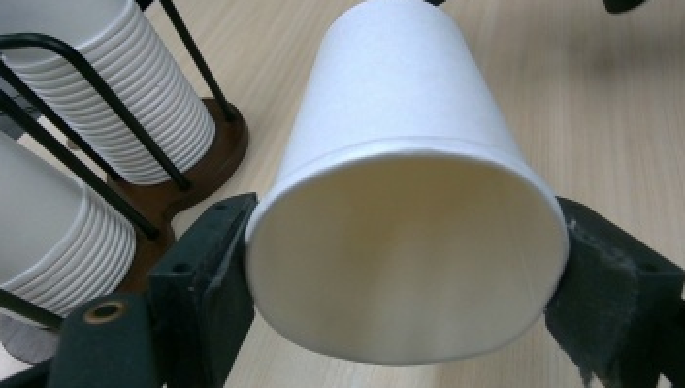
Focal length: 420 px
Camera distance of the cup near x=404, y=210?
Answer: 6.8 centimeters.
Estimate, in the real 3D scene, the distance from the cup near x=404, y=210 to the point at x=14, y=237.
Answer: 20.3 centimeters.
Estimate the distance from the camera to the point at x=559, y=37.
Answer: 29.8 centimeters.
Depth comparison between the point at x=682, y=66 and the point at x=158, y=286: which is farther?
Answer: The point at x=682, y=66.
